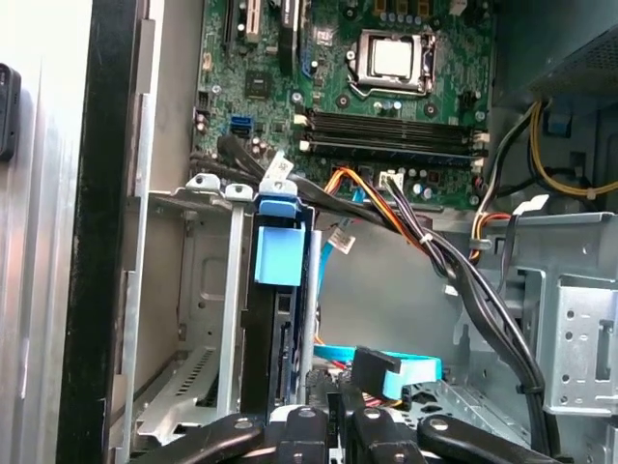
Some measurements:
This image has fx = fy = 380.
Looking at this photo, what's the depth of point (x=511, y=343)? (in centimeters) about 21.5 centimeters
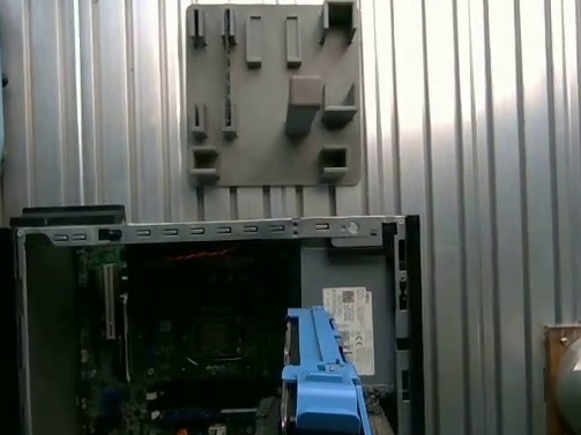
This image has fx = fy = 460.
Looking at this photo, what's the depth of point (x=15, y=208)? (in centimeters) about 54.2 centimeters
